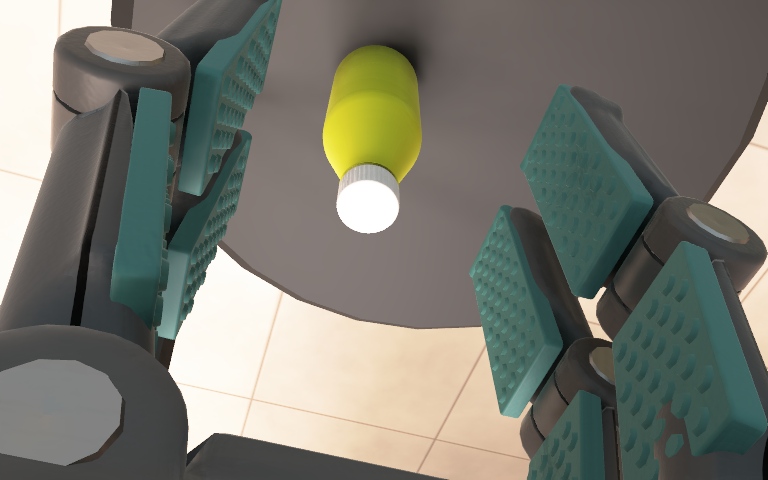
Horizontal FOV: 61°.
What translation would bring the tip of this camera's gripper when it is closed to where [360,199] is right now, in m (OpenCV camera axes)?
(-0.011, -0.008, 0.175)

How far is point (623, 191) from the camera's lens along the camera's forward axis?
0.324ft

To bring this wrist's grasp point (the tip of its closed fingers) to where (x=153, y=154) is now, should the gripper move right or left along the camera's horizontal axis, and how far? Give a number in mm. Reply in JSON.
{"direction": "left", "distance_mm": 24}

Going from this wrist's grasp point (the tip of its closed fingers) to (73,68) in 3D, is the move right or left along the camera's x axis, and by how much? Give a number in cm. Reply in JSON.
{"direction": "left", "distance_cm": 3.6}

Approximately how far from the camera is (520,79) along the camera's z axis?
0.436m

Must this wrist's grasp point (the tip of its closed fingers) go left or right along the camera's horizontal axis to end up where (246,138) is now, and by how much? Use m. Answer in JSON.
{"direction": "left", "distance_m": 0.029}

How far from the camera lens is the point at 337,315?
0.970 metres

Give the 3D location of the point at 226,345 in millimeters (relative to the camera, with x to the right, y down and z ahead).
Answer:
(-242, 162, 1006)

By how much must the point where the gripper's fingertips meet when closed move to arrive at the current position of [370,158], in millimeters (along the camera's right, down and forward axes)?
(-7, -29, 192)

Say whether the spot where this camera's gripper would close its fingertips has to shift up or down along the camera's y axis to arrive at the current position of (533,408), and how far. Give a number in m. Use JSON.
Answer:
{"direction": "down", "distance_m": 0.041}

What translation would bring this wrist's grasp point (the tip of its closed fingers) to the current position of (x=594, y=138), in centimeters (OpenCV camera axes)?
(3.6, -0.7, -1.6)

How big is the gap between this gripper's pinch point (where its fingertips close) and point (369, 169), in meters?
0.180

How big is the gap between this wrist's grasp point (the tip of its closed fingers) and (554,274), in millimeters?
37

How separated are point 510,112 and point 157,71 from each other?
393 millimetres

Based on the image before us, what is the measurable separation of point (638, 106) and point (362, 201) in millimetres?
242

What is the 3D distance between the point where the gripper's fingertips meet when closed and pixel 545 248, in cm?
3.6

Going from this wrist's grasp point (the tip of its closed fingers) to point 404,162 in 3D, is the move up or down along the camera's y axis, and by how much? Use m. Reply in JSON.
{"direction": "up", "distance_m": 0.029}

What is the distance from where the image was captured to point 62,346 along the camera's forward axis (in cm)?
4.2

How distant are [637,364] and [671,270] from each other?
1.4 cm

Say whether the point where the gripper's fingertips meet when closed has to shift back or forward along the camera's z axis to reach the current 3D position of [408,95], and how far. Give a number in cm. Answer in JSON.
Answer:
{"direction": "forward", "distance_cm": 24.3}
